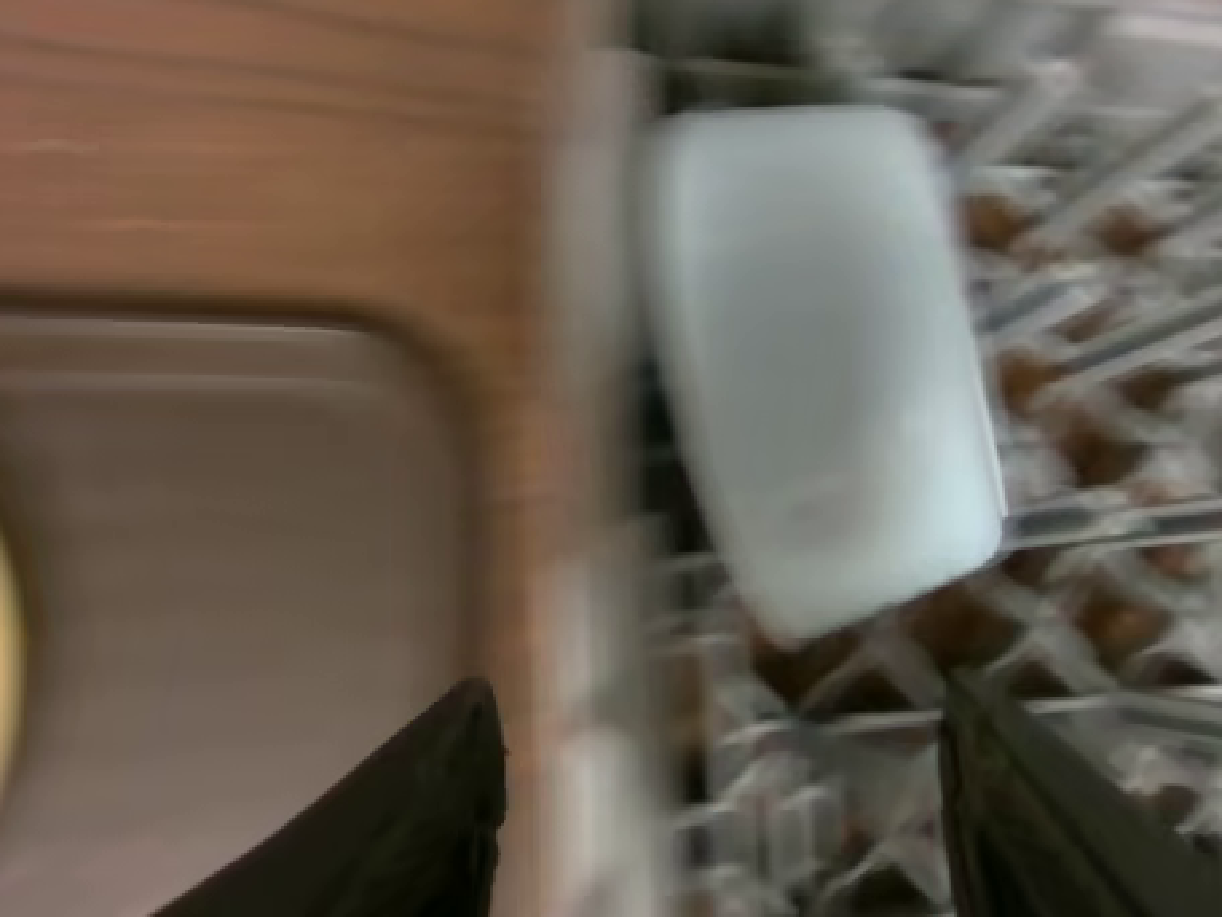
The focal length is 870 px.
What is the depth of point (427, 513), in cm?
24.4
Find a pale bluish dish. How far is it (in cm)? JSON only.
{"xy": [824, 355], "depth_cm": 16.9}
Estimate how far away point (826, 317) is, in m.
0.170
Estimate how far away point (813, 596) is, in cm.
17.4
